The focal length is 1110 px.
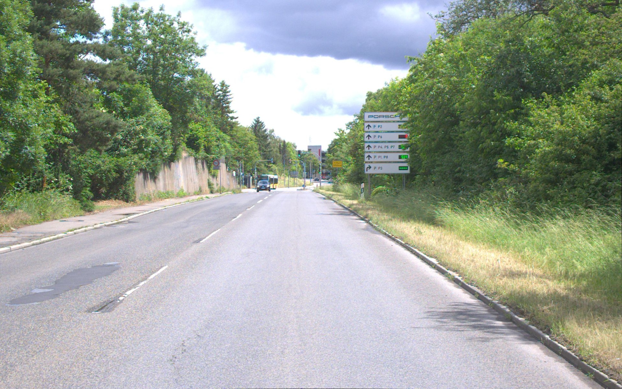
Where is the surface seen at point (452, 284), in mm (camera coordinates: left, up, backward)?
(-2020, -1311, -15654)

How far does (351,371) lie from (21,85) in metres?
25.2

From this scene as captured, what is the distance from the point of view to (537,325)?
1093 centimetres

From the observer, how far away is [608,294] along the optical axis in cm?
1316

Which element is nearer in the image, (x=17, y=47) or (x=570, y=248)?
(x=570, y=248)

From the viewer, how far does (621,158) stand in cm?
2519

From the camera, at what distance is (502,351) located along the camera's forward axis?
9.87m

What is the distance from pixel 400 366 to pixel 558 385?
1300 millimetres

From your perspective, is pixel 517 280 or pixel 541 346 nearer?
pixel 541 346

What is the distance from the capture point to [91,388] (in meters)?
7.99

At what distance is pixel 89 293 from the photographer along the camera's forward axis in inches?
562

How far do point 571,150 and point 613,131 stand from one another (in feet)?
3.38

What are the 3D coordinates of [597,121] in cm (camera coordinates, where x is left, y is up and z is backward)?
(-675, 162, -2596)

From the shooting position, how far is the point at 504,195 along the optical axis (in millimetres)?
29845

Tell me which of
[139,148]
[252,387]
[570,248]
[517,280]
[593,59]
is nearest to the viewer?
[252,387]

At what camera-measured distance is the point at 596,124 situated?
25.9m

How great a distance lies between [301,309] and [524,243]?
32.6 feet

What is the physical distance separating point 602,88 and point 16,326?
2027cm

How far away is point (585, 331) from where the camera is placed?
9.85m

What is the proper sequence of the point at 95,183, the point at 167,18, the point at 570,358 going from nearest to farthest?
the point at 570,358 → the point at 95,183 → the point at 167,18

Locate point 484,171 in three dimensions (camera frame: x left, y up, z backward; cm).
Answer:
(-590, 63, -3730)

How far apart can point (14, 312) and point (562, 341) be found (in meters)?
6.33

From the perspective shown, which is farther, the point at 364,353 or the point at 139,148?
the point at 139,148
